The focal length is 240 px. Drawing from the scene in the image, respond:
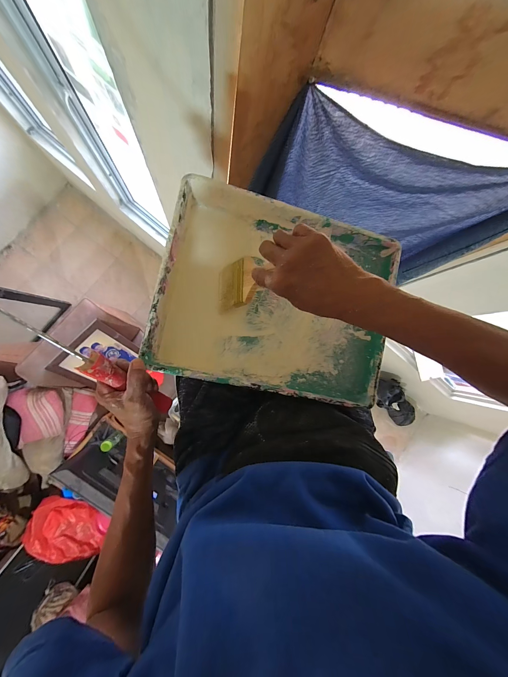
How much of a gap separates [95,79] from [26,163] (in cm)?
135.0

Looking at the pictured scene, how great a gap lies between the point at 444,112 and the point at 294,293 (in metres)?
0.436

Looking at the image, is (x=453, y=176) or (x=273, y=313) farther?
(x=453, y=176)

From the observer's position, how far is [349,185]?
1.907 ft

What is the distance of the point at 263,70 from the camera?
374 mm

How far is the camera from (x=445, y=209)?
0.591 meters

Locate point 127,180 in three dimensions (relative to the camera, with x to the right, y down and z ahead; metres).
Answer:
(-0.661, -0.824, 1.259)

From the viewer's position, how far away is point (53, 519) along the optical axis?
52.49 inches

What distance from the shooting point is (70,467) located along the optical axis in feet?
3.657

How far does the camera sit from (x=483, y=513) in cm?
22.0

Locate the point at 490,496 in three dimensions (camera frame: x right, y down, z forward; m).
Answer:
(0.216, 0.144, 0.221)

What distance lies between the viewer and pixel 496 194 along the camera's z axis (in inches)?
20.58

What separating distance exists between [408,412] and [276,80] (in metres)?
2.405

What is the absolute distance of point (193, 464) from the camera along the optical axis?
39.1 cm

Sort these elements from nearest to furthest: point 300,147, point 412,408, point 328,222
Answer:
point 328,222 → point 300,147 → point 412,408

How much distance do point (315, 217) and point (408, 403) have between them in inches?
91.58

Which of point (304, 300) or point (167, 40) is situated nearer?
point (304, 300)

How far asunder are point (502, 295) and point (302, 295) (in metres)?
1.203

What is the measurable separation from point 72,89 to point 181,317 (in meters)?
1.036

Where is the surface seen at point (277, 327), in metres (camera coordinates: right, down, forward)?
(0.038, -0.017, 0.398)

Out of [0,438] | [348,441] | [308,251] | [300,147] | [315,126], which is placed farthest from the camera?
[0,438]

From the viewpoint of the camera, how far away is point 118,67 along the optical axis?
48.8 cm

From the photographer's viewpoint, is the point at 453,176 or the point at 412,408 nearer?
the point at 453,176
